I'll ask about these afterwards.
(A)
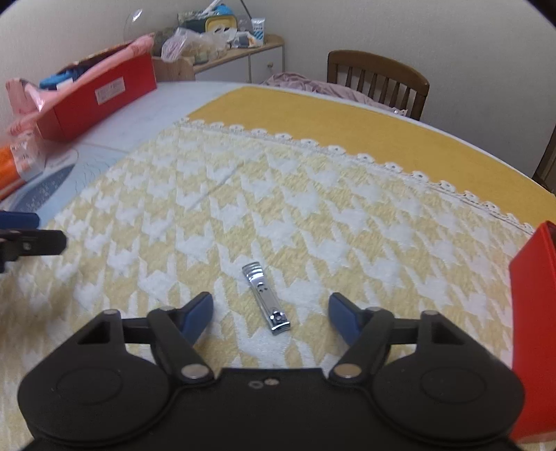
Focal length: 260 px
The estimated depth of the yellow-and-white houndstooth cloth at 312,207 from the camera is 22.9 centimeters.
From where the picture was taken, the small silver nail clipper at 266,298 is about 16.9 centimeters away.
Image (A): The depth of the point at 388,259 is 19.0 centimeters.
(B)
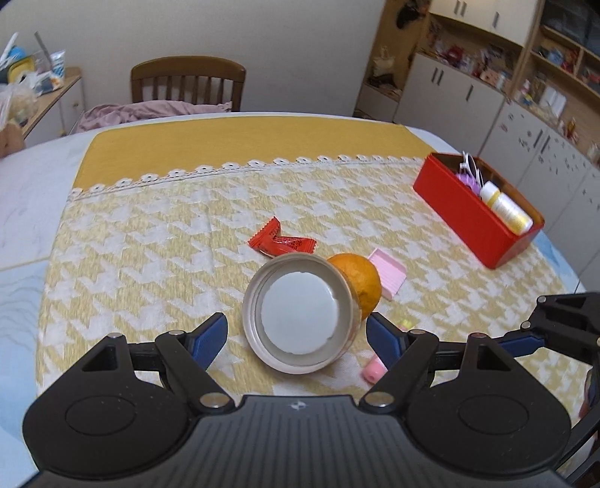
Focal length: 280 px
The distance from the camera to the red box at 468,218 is 32.2 centimeters.
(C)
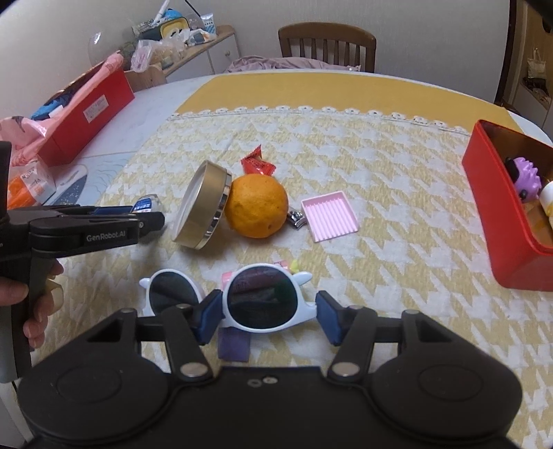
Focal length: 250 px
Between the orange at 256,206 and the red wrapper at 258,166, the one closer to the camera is the orange.
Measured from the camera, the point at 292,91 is 40.2 centimeters away.
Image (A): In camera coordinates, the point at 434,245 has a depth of 19.8 centimeters.
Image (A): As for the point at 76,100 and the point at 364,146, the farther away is the point at 76,100.
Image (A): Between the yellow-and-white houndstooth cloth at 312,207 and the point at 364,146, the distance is 14.0 centimeters.
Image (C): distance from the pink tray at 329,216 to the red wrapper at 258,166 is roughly 9.1 centimeters
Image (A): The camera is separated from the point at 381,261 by 19.0 centimeters.
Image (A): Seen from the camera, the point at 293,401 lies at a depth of 4.8 centimeters.
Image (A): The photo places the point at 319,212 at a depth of 22.6 centimeters.
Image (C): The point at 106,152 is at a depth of 41.4 centimeters.
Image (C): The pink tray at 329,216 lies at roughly 23.2 centimeters from the camera.
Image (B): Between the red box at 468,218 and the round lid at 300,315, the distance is 29.7 centimeters.
